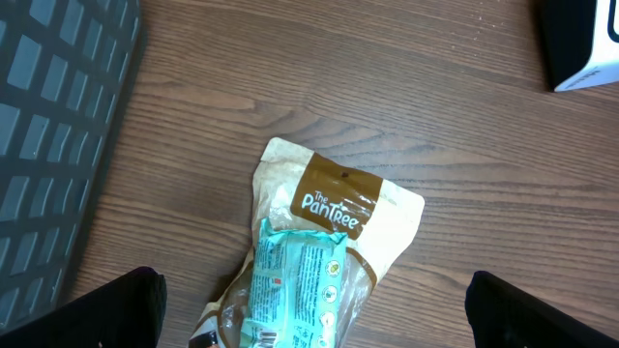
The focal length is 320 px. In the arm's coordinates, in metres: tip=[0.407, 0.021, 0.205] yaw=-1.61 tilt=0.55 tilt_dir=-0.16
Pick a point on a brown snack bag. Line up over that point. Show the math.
Brown snack bag: pixel (316, 194)
Spot straight below the gripper: (294, 235)
Error right in the image ≈ 0.020 m
Error up in the image ≈ 0.033 m
Image right, in the arm's axes = (cos(yaw), sin(yaw)) = (cos(-1.61), sin(-1.61)) = (-0.039, -0.999)
Image up, in the arm's axes = (-sin(yaw), cos(yaw)) = (0.999, -0.039)
Move = error right × image right + error up × image up = 0.020 × (-0.039, -0.999) + 0.033 × (0.999, -0.039) = (0.032, -0.021) m
New position = tip + move = (0.407, 0.021) + (0.032, -0.021) = (0.439, 0.000) m
Length of the move = √(0.032² + (-0.021)²) = 0.038 m
Already lined up (within 0.02 m)? 0.038 ≥ 0.02, so no
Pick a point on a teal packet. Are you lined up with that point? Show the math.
Teal packet: pixel (291, 318)
Spot straight below the gripper: (294, 235)
Error right in the image ≈ 0.000 m
Error up in the image ≈ -0.065 m
Image right, in the arm's axes = (cos(yaw), sin(yaw)) = (cos(-1.61), sin(-1.61)) = (-0.039, -0.999)
Image up, in the arm's axes = (-sin(yaw), cos(yaw)) = (0.999, -0.039)
Move = error right × image right + error up × image up = 0.000 × (-0.039, -0.999) + (-0.065) × (0.999, -0.039) = (-0.065, 0.003) m
New position = tip + move = (0.407, 0.021) + (-0.065, 0.003) = (0.342, 0.024) m
Length of the move = √((-0.065)² + 0.003²) = 0.065 m
Lined up (within 0.02 m)? 0.065 ≥ 0.02, so no
